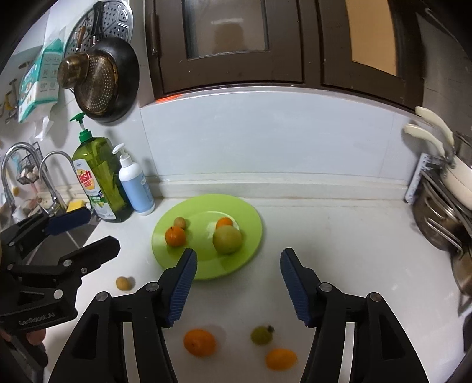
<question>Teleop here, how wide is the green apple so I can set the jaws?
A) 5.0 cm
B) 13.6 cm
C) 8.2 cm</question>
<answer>A</answer>
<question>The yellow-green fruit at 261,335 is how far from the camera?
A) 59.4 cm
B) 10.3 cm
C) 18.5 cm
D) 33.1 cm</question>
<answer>C</answer>
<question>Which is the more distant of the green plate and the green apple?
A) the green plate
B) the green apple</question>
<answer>A</answer>
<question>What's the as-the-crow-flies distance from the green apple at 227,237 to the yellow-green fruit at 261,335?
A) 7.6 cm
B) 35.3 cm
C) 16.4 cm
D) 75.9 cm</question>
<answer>C</answer>
